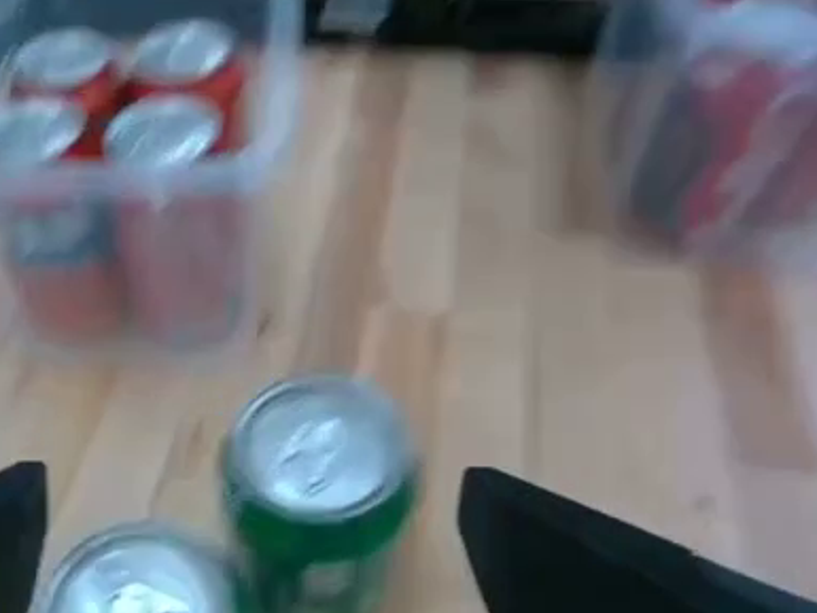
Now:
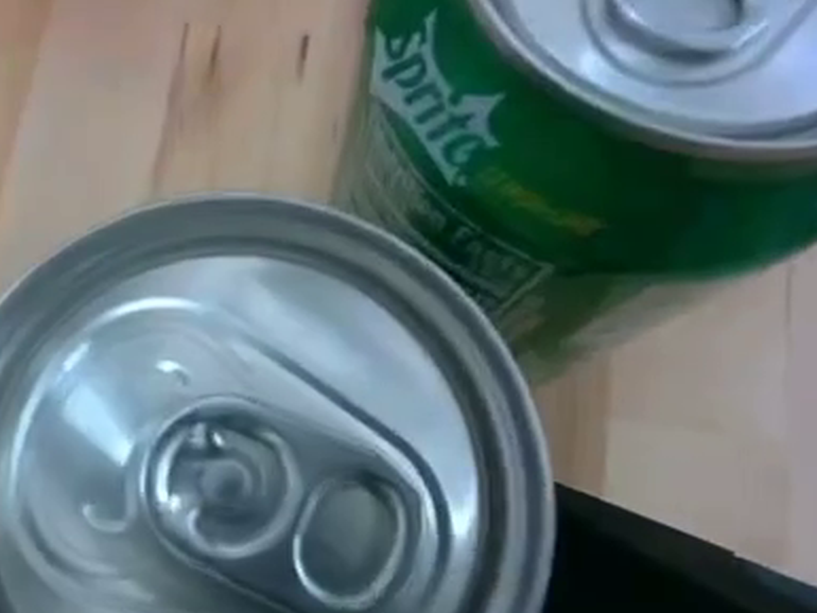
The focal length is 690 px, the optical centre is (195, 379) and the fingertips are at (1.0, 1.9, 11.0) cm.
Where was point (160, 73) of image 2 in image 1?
[166, 437]
